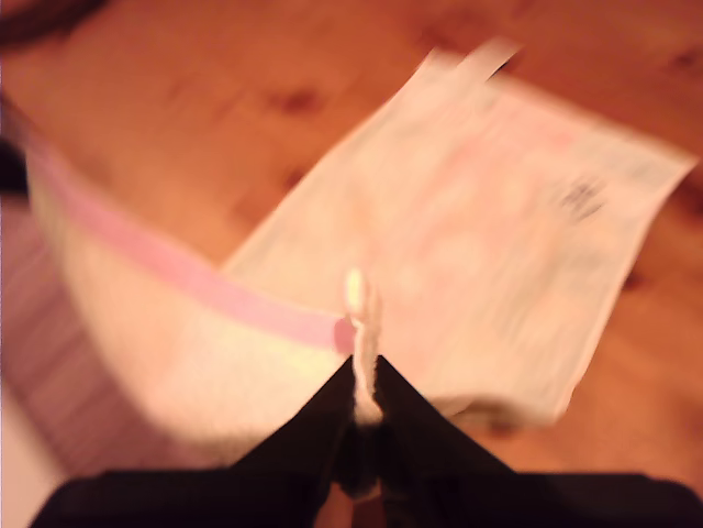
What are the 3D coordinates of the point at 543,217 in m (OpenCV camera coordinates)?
(0.129, -0.033, 0.349)

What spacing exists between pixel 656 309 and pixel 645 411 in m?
0.065

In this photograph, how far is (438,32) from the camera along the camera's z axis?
1.486 ft

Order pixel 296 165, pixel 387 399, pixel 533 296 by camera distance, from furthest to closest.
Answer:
pixel 296 165, pixel 533 296, pixel 387 399

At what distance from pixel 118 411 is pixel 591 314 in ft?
0.999

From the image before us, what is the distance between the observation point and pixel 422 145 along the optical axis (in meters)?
0.393

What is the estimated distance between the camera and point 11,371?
341 millimetres

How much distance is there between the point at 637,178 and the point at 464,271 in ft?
0.474

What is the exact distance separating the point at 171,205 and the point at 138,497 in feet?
1.209

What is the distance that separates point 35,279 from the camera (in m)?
0.373

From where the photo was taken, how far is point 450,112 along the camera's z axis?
1.330ft

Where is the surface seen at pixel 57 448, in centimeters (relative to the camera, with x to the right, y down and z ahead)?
(-18.7, 11.5, 31.3)

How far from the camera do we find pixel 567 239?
339 mm

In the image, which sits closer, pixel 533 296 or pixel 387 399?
pixel 387 399

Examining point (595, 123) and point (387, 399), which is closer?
point (387, 399)

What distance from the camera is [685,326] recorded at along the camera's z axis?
0.995 feet

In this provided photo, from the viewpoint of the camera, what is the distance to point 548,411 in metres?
0.288

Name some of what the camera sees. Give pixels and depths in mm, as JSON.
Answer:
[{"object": "tea towel", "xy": [494, 220], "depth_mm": 350}]
